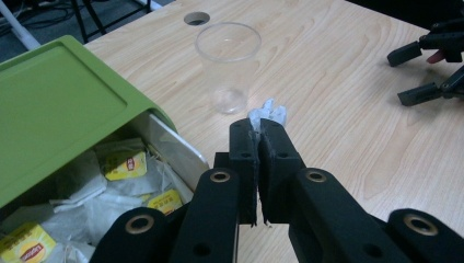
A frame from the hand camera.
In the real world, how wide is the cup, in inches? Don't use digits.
Two inches.

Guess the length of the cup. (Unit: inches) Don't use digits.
Four inches.

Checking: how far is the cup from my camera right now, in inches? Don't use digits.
Eleven inches.

